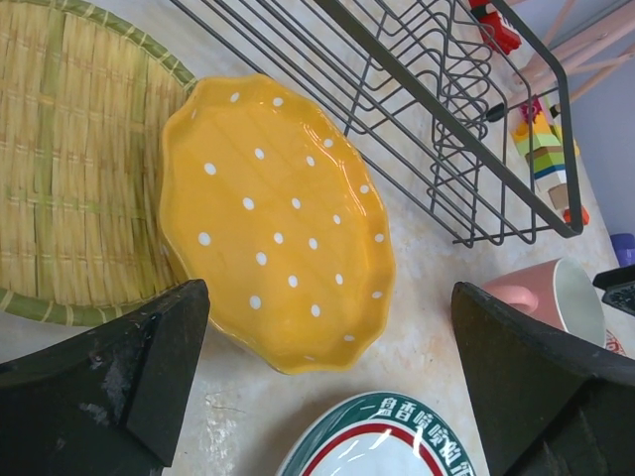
> As seen from the camera, a string stretched from the gripper to the pink mug would run in which direction, left or right?
right
> On which side of the pink mug, left or right as the camera sees it, should a brace go so it doesn't tip when the gripper pulls it sideways?
left
